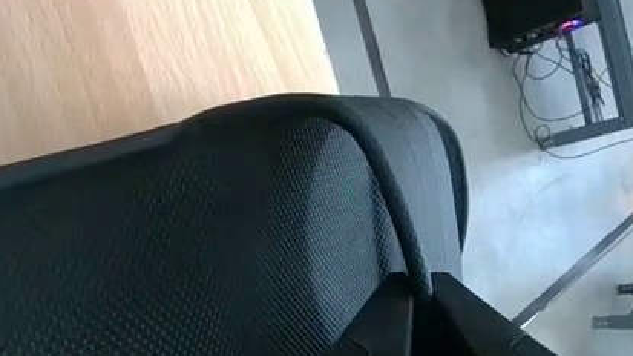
I'd like the distance from the camera to the black slide at (367, 224).
[1] 0.14 m
[2] 0.19 m
[1] 0.14 m
Please report the distance between the lens and the surface at (501, 42).
[1] 0.77 m
[2] 0.42 m
[3] 2.61 m
[4] 1.42 m
[3] 2.61 m
For my depth test, please say which of the surface at (581, 74) and the surface at (143, 123) is the farther object.
[1] the surface at (581, 74)
[2] the surface at (143, 123)
[1] the surface at (581, 74)
Depth to the surface at (607, 263), please.
[1] 14.21 m
[2] 6.60 m
[3] 3.07 m
[3] 3.07 m
What's the z-distance of the surface at (632, 189) from the camera?
[1] 3.69 m
[2] 2.36 m
[1] 3.69 m
Depth reading at the surface at (411, 272)?
[1] 0.20 m
[2] 0.09 m
[2] 0.09 m
From the camera, how far is the surface at (16, 148)?
[1] 0.15 m
[2] 0.04 m
[3] 0.08 m
[1] 0.15 m
I'd like to know the distance between the surface at (501, 42) and the black slide at (367, 224).
[1] 1.95 m
[2] 1.38 m
[3] 3.90 m
[4] 2.76 m
[4] 2.76 m
